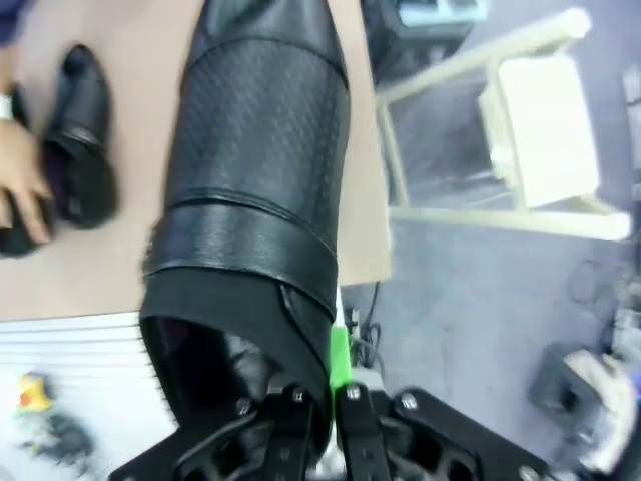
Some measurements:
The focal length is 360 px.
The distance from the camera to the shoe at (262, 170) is 11 cm.
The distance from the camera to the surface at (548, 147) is 65 cm.
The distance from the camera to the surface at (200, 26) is 13 cm.
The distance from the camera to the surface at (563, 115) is 63 cm.
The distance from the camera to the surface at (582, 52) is 118 cm.
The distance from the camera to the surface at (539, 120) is 64 cm.
